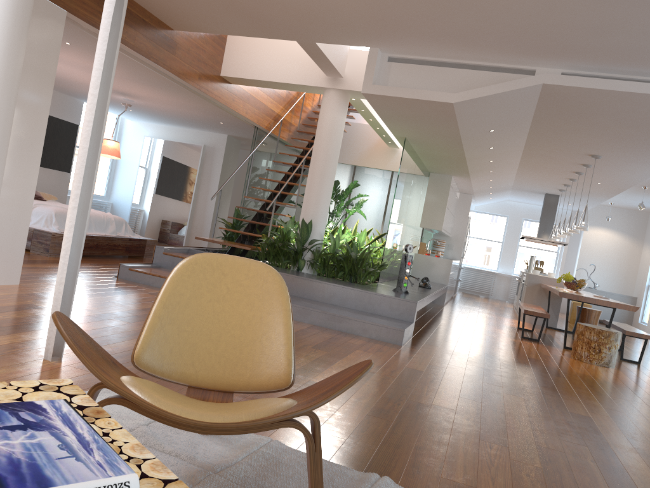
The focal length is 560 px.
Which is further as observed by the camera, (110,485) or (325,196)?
(325,196)

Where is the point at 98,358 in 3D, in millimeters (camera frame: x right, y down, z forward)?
(-641, 325, 1595)

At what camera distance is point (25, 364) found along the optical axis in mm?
2714

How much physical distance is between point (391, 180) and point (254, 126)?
10.7 ft

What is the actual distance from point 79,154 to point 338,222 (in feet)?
24.1

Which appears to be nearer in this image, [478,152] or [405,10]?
[405,10]

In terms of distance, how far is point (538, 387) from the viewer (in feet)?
14.6

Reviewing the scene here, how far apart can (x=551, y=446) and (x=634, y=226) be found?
11902 mm

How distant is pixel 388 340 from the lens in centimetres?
517

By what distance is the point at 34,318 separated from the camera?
143 inches

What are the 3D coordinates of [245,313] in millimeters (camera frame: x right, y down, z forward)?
(-294, 258, 2093)

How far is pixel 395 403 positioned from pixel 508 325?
5.87 metres

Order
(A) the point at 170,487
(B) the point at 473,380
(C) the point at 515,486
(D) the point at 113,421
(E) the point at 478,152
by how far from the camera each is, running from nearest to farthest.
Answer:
(A) the point at 170,487 → (D) the point at 113,421 → (C) the point at 515,486 → (B) the point at 473,380 → (E) the point at 478,152

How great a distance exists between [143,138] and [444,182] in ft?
19.4

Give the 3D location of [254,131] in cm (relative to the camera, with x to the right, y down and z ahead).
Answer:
(-108, -172, 866)

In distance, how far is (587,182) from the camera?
9.47 metres

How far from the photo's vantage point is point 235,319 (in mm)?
2078

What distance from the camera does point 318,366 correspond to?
149 inches

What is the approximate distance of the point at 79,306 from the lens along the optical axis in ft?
13.9

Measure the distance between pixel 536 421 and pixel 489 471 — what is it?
1107 millimetres

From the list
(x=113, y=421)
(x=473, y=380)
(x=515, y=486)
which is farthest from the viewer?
(x=473, y=380)

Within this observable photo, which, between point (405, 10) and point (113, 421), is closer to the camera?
point (113, 421)

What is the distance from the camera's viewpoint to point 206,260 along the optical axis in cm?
215
